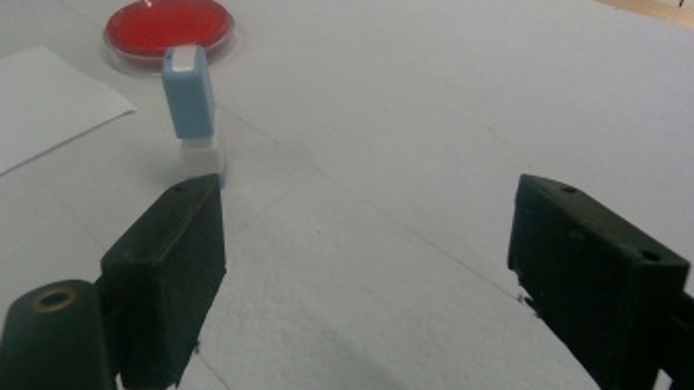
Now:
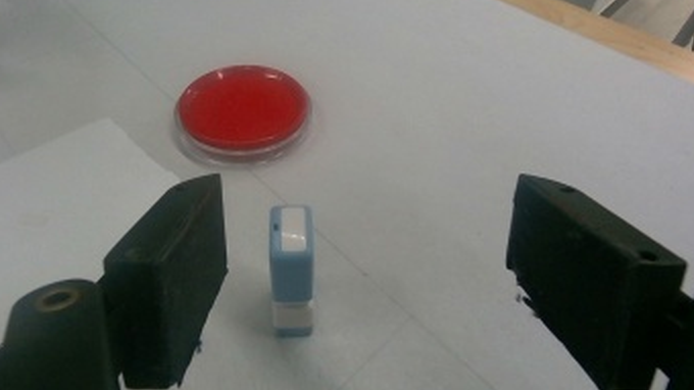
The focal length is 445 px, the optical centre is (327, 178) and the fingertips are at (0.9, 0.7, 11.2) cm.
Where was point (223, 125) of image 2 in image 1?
[149, 39]
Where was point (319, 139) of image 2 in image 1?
[244, 52]
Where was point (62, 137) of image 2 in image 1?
out of view
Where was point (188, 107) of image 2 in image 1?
[117, 28]
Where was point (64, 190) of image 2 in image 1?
out of view
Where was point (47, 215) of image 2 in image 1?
out of view
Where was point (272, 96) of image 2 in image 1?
[197, 17]
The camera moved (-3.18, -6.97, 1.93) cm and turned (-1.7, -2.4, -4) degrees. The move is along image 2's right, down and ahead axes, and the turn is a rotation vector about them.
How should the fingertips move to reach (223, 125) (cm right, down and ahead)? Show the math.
In image 1: (149, 39)
Lens distortion: small
With the camera's turn undone = (149, 39) rotated by (1.7, 2.4, 4) degrees = (179, 15)
Shift in y = 15 - 125 = -110 px
Pixels from centre = 15 - 178 = -163 px
Depth = (focal length · move down - pixels from centre · move ahead) / shift = (445 · (-6.97) - (-163) · 1.93) / (-110) = (-3101.65 - (-314.59)) / (-110) = -2787.06 / (-110) = 25.3 cm
Right of the camera = (x - centre x) · depth / focal length = (223 - 327) · 25.3 / 445 = -5.9 cm
Down from the camera = (y - centre y) · depth / focal length = (125 - 178) · 25.3 / 445 = -3.0 cm
From the fingertips = (right, down, depth) - fingertips = (-5.9, -3.0, 25.3) - (0.9, 0.7, 11.2) = (-6.8, -3.7, 14.1) cm
Between the fingers? no
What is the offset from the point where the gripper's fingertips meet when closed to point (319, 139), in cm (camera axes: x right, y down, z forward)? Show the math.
In image 1: (244, 52)
Lens distortion: small
With the camera's turn undone = (244, 52) rotated by (1.7, 2.4, 4) degrees = (272, 34)
Shift in y = 34 - 139 = -105 px
Pixels from centre = 34 - 178 = -144 px
Depth = (focal length · move down - pixels from centre · move ahead) / shift = (445 · (-6.97) - (-144) · 1.93) / (-105) = (-3101.65 - (-277.92)) / (-105) = -2823.73 / (-105) = 26.9 cm
Right of the camera = (x - centre x) · depth / focal length = (319 - 327) · 26.9 / 445 = -0.5 cm
Down from the camera = (y - centre y) · depth / focal length = (139 - 178) · 26.9 / 445 = -2.4 cm
From the fingertips = (right, down, depth) - fingertips = (-0.5, -2.4, 26.9) - (0.9, 0.7, 11.2) = (-1.4, -3.1, 15.7) cm
Between the fingers? no
